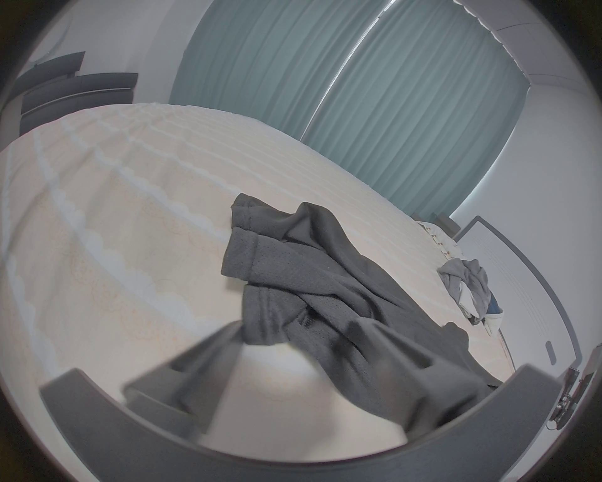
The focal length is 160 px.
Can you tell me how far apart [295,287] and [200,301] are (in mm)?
65

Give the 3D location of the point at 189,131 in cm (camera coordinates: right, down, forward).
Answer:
(-24.1, -23.8, 27.0)

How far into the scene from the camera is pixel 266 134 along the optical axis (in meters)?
0.627

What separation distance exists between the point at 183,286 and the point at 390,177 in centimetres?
163.8

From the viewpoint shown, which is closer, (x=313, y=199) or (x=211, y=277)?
(x=211, y=277)

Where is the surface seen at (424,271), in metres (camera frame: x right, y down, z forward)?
(0.327, 0.081, 0.361)

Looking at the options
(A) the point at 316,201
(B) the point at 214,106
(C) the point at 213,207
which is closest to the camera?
(C) the point at 213,207

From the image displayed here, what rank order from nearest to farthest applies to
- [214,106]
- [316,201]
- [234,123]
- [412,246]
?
[316,201] → [412,246] → [234,123] → [214,106]

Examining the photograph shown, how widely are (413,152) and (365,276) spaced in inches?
61.65

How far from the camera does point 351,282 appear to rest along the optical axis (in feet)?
0.477

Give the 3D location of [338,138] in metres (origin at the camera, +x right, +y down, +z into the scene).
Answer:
(0.328, -0.873, 1.230)

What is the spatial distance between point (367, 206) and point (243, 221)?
1.552 feet

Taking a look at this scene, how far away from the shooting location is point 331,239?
0.177 m

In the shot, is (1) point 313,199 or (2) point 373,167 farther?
(2) point 373,167

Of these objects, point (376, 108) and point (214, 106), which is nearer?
point (376, 108)

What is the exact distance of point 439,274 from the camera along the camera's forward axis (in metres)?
0.437

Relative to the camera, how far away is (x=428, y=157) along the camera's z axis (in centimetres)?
112.7

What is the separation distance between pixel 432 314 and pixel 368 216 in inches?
11.22

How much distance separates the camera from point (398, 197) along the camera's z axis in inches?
55.14

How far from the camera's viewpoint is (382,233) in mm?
385

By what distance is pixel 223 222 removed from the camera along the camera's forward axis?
0.147m

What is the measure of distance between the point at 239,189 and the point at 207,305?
6.19 inches

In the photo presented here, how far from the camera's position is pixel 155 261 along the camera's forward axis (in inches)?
3.45
